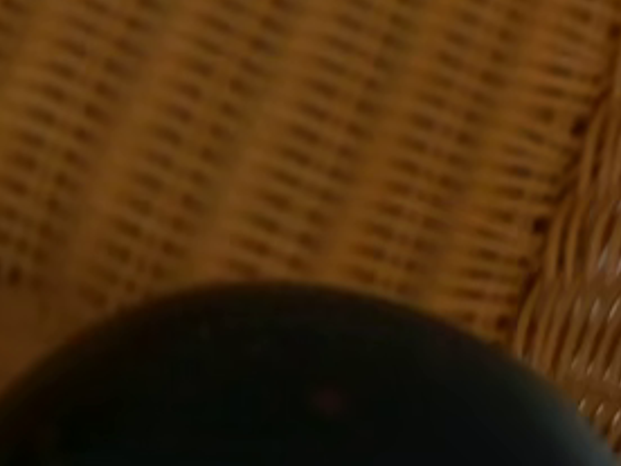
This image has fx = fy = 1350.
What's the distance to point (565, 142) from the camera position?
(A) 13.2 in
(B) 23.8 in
A
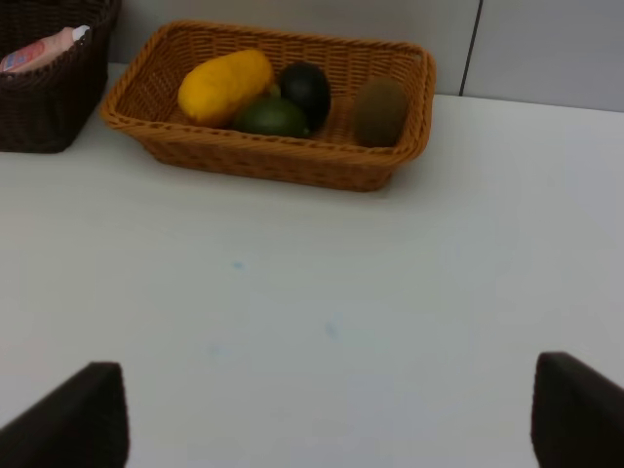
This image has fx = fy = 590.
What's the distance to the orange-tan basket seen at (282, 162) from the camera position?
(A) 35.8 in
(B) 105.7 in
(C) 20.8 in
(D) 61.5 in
C
